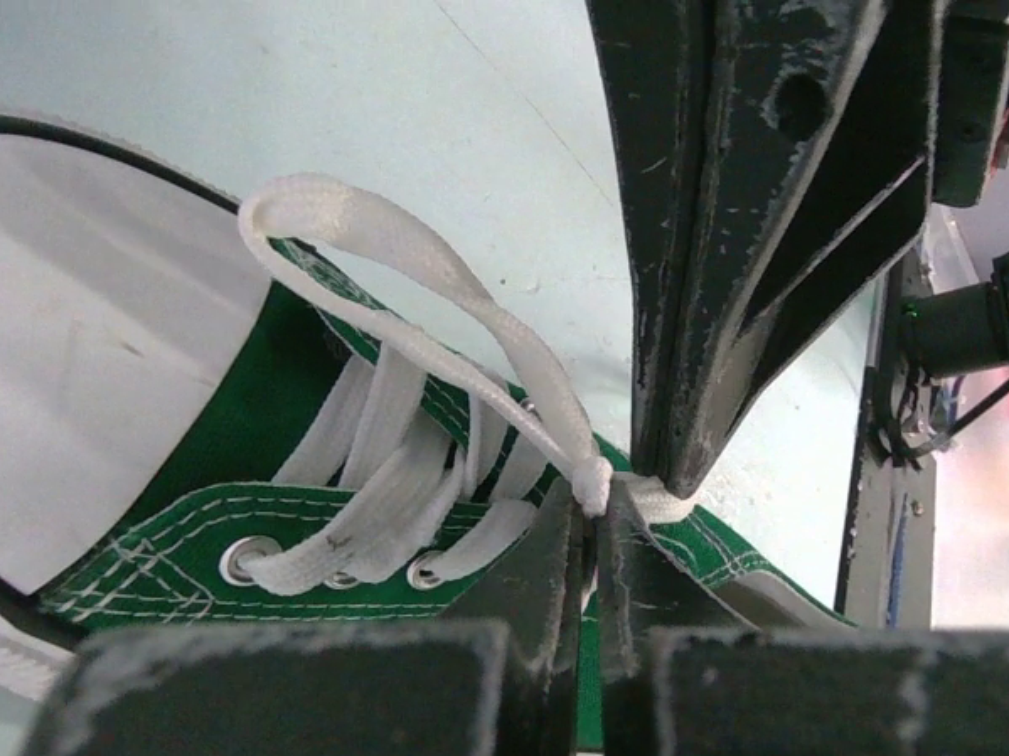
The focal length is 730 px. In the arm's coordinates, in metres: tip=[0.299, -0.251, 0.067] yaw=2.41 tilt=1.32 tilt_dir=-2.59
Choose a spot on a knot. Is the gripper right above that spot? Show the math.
Knot: at (592, 472)
Going straight down, the gripper lands at: (414, 523)
Offset right in the image ≈ -0.016 m, ignoring height (the point only appears right of the landing spot because of the viewpoint)
Offset up in the image ≈ -0.001 m
Image right, in the arm's axes = (cos(yaw), sin(yaw)) = (cos(2.41), sin(2.41)) = (-0.744, 0.668)
Image up, in the arm's axes = (-sin(yaw), cos(yaw)) = (-0.668, -0.744)
Move = offset right × image right + offset up × image up = -0.016 × (-0.744, 0.668) + (-0.001) × (-0.668, -0.744) = (0.013, -0.010) m
Target = tip + move = (0.299, -0.251) + (0.013, -0.010) = (0.312, -0.261) m
Length of the move = √(0.013² + (-0.010)²) = 0.016 m
Lined up (within 0.02 m)? 0.016 < 0.02, so yes
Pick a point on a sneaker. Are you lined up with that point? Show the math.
Sneaker: at (196, 447)
Going straight down, the gripper lands at: (414, 523)
Offset right in the image ≈ -0.069 m
Offset up in the image ≈ 0.000 m
Image right, in the arm's axes = (cos(yaw), sin(yaw)) = (cos(2.41), sin(2.41)) = (-0.744, 0.668)
Image up, in the arm's axes = (-sin(yaw), cos(yaw)) = (-0.668, -0.744)
Move = offset right × image right + offset up × image up = -0.069 × (-0.744, 0.668) + 0.000 × (-0.668, -0.744) = (0.051, -0.046) m
Target = tip + move = (0.299, -0.251) + (0.051, -0.046) = (0.350, -0.297) m
Length of the move = √(0.051² + (-0.046)²) = 0.069 m
Lined up (within 0.02 m)? 0.069 ≥ 0.02, so no
